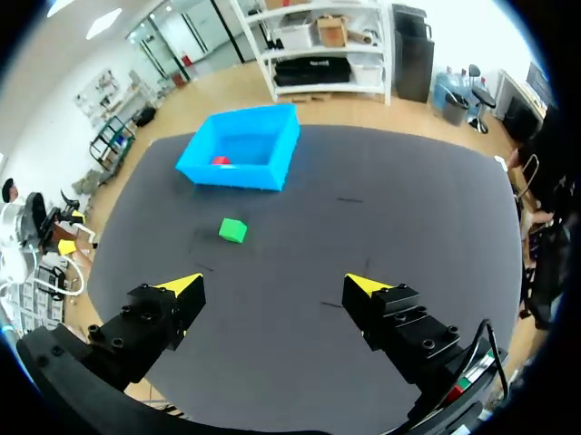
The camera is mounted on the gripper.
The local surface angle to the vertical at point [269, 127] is 11 degrees.
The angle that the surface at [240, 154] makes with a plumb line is 88 degrees.
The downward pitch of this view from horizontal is 62 degrees.
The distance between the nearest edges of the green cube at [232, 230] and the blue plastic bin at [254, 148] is 6.7 cm.
